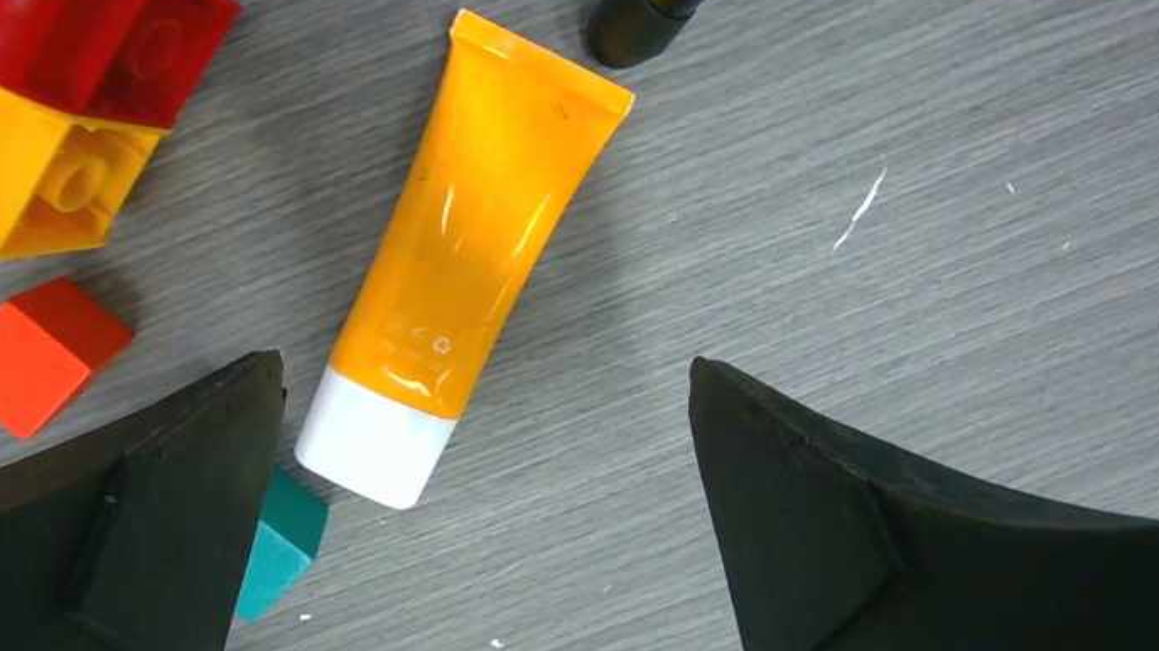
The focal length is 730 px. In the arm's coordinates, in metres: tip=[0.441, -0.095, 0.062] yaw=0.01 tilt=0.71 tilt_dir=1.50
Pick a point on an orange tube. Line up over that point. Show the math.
Orange tube: at (528, 113)
Spot straight below the gripper: (478, 337)
Offset right in the picture ≈ 0.013 m
Offset up in the picture ≈ 0.053 m
Picture right, in the arm's axes = (cos(yaw), sin(yaw)) = (cos(0.01), sin(0.01)) = (1.000, 0.010)
Picture up, in the arm's axes = (-sin(yaw), cos(yaw)) = (-0.010, 1.000)
Move = offset right * picture right + offset up * picture up = 0.013 * (1.000, 0.010) + 0.053 * (-0.010, 1.000) = (0.012, 0.053) m
New position = tip + move = (0.441, -0.095) + (0.012, 0.053) = (0.453, -0.042) m
Length of the move = sqrt(0.012^2 + 0.053^2) = 0.054 m
Already lined up (within 0.02 m)? 0.054 >= 0.02, so no
